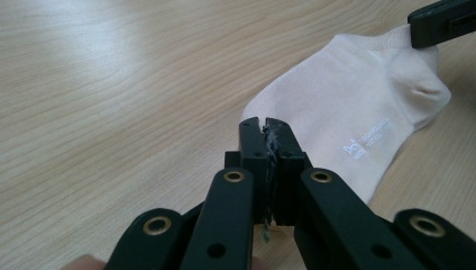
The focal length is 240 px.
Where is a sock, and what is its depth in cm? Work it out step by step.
Location: (364, 92)
Edge pixels: (308, 58), (407, 137)
Apparent size = √((407 − 308)² + (137 − 58)²) = 127 px
Actual size ≈ 9.1 cm
Depth = focal length × actual size / apparent size = 240 × 9.1 / 127 = 17.2 cm
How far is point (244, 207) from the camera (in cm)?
6.2
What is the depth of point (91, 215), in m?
0.119
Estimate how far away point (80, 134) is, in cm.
14.3
